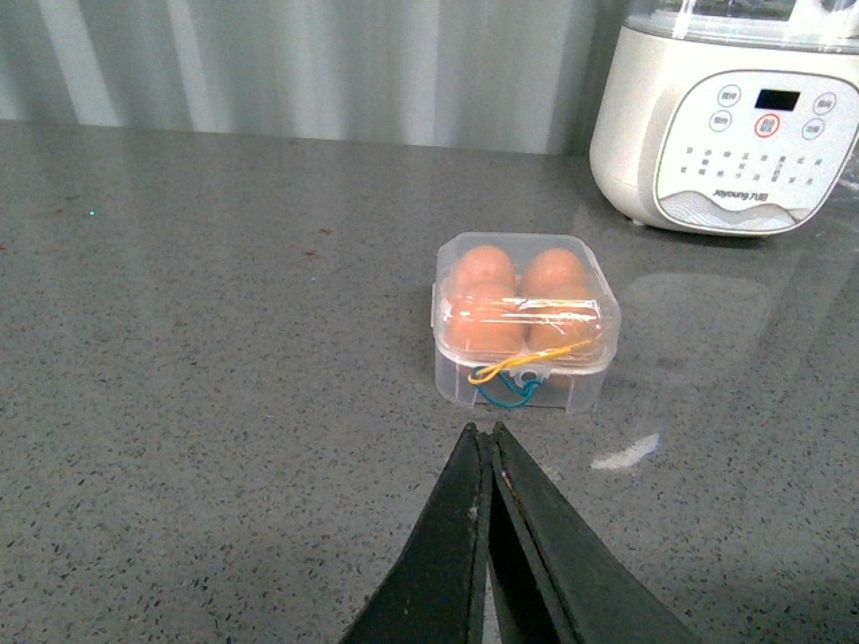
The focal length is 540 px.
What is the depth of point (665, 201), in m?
0.467
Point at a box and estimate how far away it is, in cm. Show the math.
Position in the image: (526, 307)
Edges: (432, 315), (620, 327)
Apparent span = sqrt((620 - 432)^2 + (327 - 315)^2) = 188 px
Real span: about 9.9 cm
Depth = focal length * real span / apparent span = 540 * 9.9 / 188 = 28.4 cm
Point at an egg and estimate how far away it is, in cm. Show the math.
Position in the image: (556, 267)
Edges: (523, 278), (582, 263)
Apparent span = sqrt((582 - 523)^2 + (278 - 263)^2) = 61 px
Real span: about 3.6 cm
Depth = focal length * real span / apparent span = 540 * 3.6 / 61 = 31.9 cm
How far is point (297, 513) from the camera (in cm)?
23.6
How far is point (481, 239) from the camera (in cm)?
34.4
